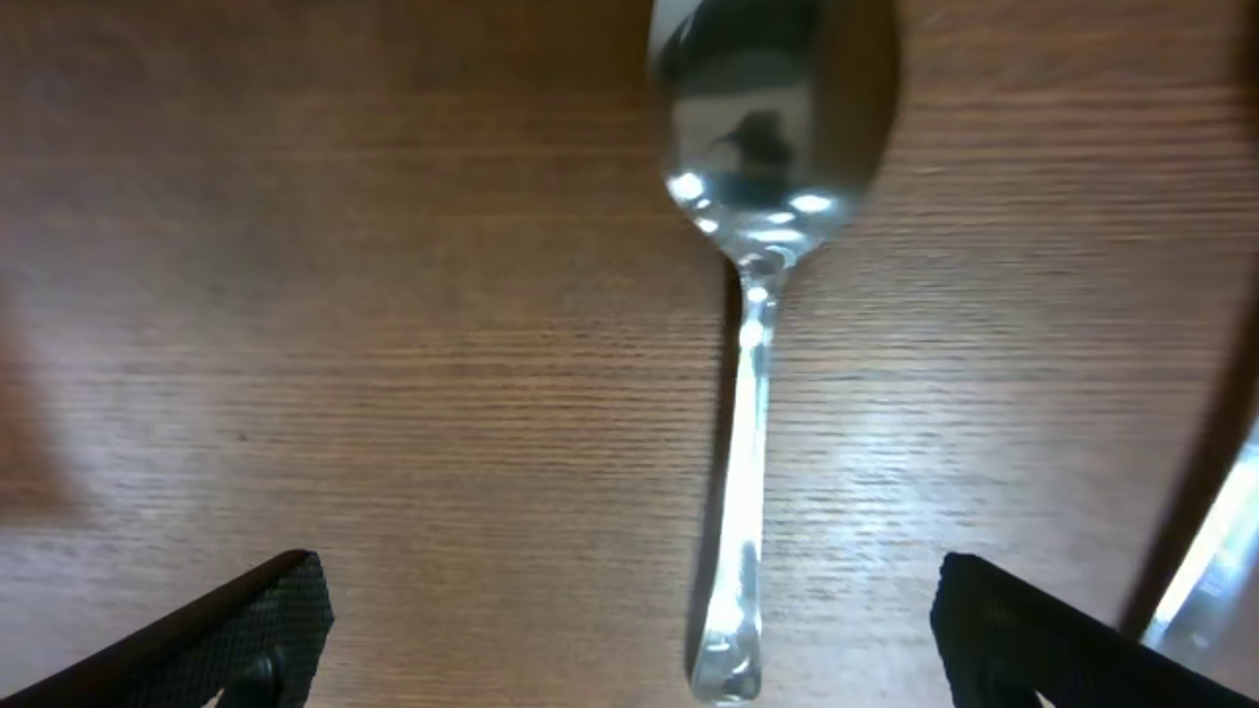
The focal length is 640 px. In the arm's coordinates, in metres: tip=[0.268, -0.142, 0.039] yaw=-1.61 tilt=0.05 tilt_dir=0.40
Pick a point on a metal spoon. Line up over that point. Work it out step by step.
Metal spoon: at (758, 295)
Going straight down, the gripper lands at: (629, 423)
Offset right in the picture: about 0.025 m
Offset up in the picture: about 0.032 m
Picture right, in the arm's axes = (cos(yaw), sin(yaw)) = (cos(-1.61), sin(-1.61)) = (-0.039, -0.999)
Picture up, in the arm's axes = (-sin(yaw), cos(yaw)) = (0.999, -0.039)
Move = offset right * picture right + offset up * picture up = 0.025 * (-0.039, -0.999) + 0.032 * (0.999, -0.039) = (0.031, -0.026) m
Target = tip + move = (0.268, -0.142) + (0.031, -0.026) = (0.299, -0.168) m
Length of the move = sqrt(0.031^2 + (-0.026)^2) = 0.040 m
Lined up to begin with (within 0.02 m)? 0.040 >= 0.02, so no
